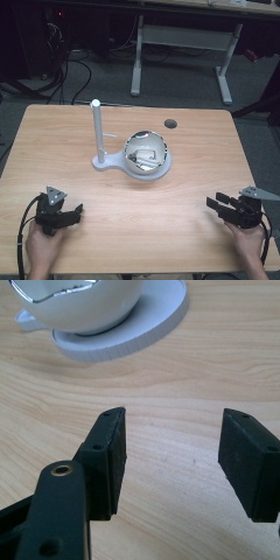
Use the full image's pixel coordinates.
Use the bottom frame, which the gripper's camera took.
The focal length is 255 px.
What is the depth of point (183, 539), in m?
0.14
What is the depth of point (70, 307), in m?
0.22
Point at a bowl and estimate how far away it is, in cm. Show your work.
Position in the image: (80, 302)
Endpoints: (23, 307), (132, 307)
Span in pixels = 132 - 23 = 109 px
Physical span ≈ 10.2 cm
Depth = focal length * physical span / span in pixels = 255 * 10.2 / 109 = 23.9 cm
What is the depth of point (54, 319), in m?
0.23
